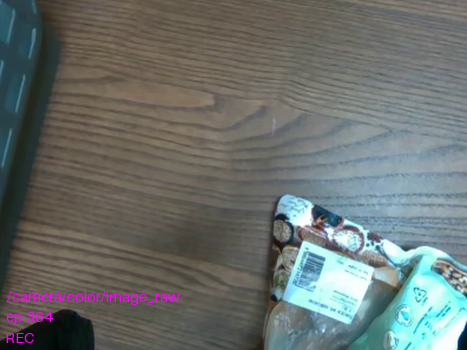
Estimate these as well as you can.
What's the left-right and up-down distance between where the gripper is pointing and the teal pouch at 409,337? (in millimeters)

82 to the right, 101 down

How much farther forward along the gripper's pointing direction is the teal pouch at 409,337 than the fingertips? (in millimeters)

95

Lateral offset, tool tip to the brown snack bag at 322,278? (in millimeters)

33 to the right

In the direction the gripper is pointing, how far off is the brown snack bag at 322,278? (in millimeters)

124

